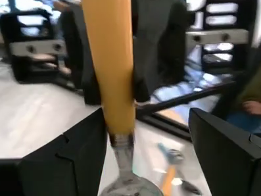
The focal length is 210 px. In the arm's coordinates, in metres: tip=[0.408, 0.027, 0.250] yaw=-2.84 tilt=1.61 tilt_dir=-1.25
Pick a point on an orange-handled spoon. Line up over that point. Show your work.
Orange-handled spoon: at (108, 45)
Going straight down, the gripper lands at: (121, 164)
Error right in the image ~ -0.034 m
Error up in the image ~ -0.022 m (measured parallel to the ground, though from here the point appears above the landing spot)
Image right, in the arm's axes = (cos(yaw), sin(yaw)) = (cos(-2.84), sin(-2.84)) = (-0.955, -0.297)
Image up, in the arm's axes = (-sin(yaw), cos(yaw)) = (0.297, -0.955)
Move = error right * image right + error up * image up = -0.034 * (-0.955, -0.297) + (-0.022) * (0.297, -0.955) = (0.026, 0.031) m
Goal = tip + move = (0.408, 0.027) + (0.026, 0.031) = (0.434, 0.058) m
Distance to move = sqrt(0.026**2 + 0.031**2) = 0.040 m
Already lined up (within 0.02 m)? 0.040 >= 0.02, so no
